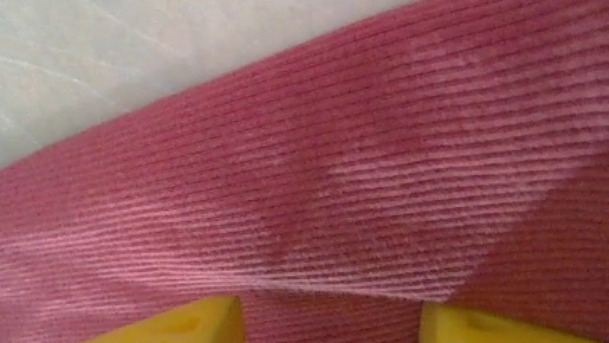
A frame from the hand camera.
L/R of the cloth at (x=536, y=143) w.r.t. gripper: right
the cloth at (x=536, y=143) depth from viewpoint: 7.3 cm
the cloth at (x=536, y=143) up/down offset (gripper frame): up by 3.7 cm
